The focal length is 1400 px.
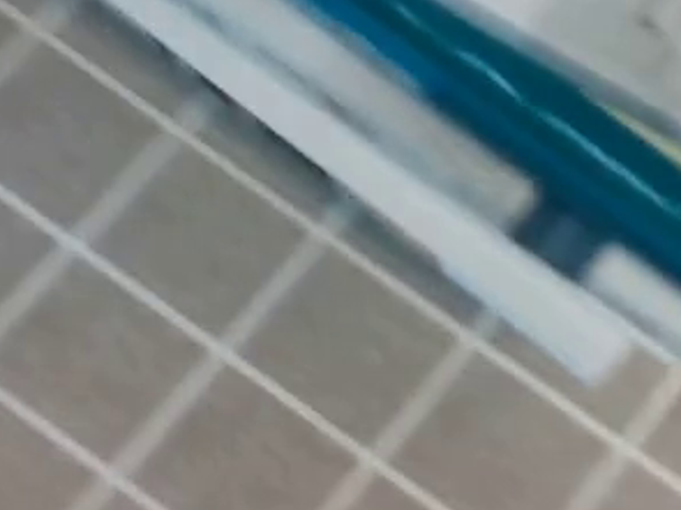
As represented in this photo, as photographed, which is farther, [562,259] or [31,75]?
[31,75]

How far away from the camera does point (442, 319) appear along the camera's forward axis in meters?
0.355

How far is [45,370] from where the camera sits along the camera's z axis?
13.94 inches

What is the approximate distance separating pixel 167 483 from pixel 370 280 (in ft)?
0.231

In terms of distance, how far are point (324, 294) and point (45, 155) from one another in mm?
80

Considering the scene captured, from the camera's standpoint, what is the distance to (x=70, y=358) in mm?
354

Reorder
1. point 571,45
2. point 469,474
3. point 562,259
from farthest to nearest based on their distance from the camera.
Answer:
point 469,474, point 562,259, point 571,45

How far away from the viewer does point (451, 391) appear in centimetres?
35.1

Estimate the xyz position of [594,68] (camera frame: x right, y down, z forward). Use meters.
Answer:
(0.050, -0.037, 0.273)

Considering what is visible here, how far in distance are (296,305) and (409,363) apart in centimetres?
3.2

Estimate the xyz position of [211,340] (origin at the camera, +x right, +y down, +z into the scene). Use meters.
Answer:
(-0.032, 0.021, 0.354)

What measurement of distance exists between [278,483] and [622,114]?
130mm

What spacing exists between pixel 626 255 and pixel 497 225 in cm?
3.0

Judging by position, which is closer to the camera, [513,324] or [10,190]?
[513,324]

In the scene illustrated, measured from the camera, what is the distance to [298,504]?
1.139ft

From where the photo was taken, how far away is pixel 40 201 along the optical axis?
0.362 metres

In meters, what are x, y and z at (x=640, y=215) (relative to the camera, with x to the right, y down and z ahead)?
(0.061, -0.008, 0.283)

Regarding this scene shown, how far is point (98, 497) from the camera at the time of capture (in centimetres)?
34.8

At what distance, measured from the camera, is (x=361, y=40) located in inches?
11.62

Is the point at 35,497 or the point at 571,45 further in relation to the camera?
the point at 35,497

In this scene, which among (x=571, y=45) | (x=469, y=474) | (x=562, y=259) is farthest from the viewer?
(x=469, y=474)

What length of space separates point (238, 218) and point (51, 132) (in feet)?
0.174

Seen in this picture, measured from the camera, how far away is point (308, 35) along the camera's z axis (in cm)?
31.0
